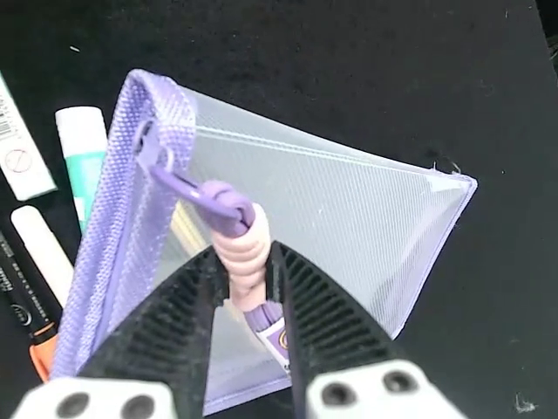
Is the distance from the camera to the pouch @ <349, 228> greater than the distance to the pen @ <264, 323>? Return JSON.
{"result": true}
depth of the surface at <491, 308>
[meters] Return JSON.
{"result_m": 0.306}
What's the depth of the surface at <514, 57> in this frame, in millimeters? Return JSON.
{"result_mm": 317}
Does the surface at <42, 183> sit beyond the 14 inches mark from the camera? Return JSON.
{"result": false}
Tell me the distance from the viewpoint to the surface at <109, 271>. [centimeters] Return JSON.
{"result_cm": 13.2}
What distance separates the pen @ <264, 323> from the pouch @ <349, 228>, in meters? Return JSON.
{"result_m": 0.112}
